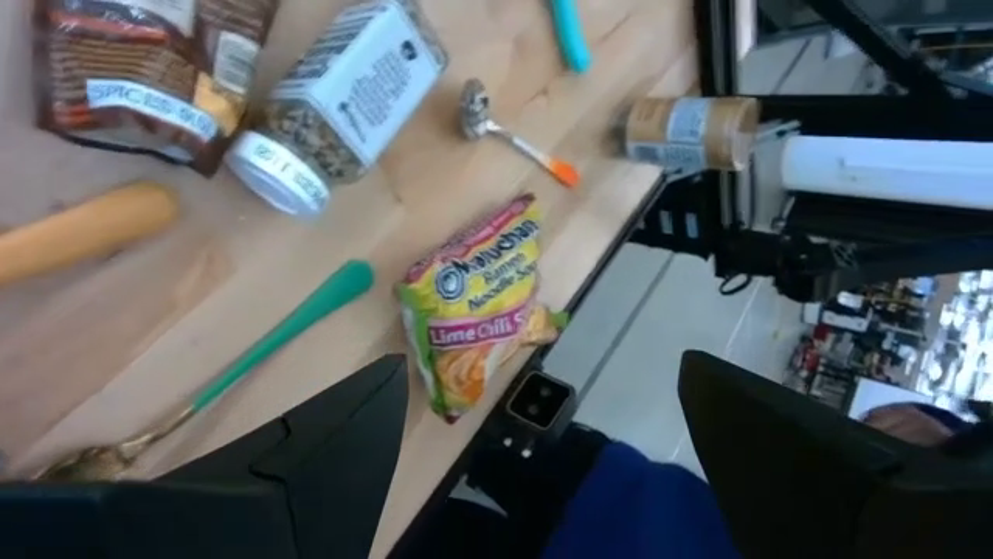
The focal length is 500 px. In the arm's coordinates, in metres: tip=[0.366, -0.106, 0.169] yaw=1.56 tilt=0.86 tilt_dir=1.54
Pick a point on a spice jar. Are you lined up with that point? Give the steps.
Spice jar: at (346, 98)
Where the gripper would land if lowered vertically: (211, 232)
Gap right in the picture ~ 0.048 m
Gap up in the picture ~ 0.056 m
Picture right, in the arm's axes = (cos(yaw), sin(yaw)) = (cos(1.56), sin(1.56)) = (0.011, 1.000)
Picture up, in the arm's axes = (-sin(yaw), cos(yaw)) = (-1.000, 0.011)
Move = gap right * picture right + gap up * picture up = 0.048 * (0.011, 1.000) + 0.056 * (-1.000, 0.011) = (-0.055, 0.049) m
Target = tip + move = (0.366, -0.106) + (-0.055, 0.049) = (0.311, -0.057) m
Length of the move = sqrt((-0.055)**2 + 0.049**2) = 0.074 m
Lined up (within 0.02 m)? 0.074 >= 0.02, so no
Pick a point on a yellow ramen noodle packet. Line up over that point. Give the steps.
Yellow ramen noodle packet: at (474, 315)
Where the gripper would land if lowered vertically: (211, 232)
Gap right in the picture ~ 0.118 m
Gap up in the picture ~ -0.067 m
Picture right, in the arm's axes = (cos(yaw), sin(yaw)) = (cos(1.56), sin(1.56)) = (0.011, 1.000)
Picture up, in the arm's axes = (-sin(yaw), cos(yaw)) = (-1.000, 0.011)
Move = gap right * picture right + gap up * picture up = 0.118 * (0.011, 1.000) + (-0.067) * (-1.000, 0.011) = (0.068, 0.117) m
Target = tip + move = (0.366, -0.106) + (0.068, 0.117) = (0.434, 0.011) m
Length of the move = sqrt(0.068**2 + 0.117**2) = 0.135 m
Lined up to begin with (within 0.02 m)? 0.135 >= 0.02, so no
